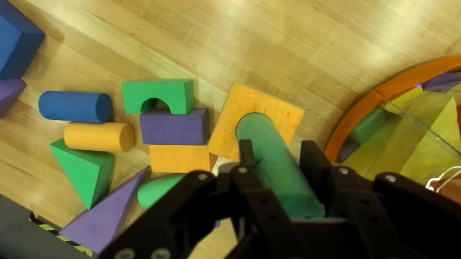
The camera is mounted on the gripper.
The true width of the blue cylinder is 0.037 meters.
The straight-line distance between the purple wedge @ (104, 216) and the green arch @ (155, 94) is 0.187 meters.
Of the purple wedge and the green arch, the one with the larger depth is the purple wedge.
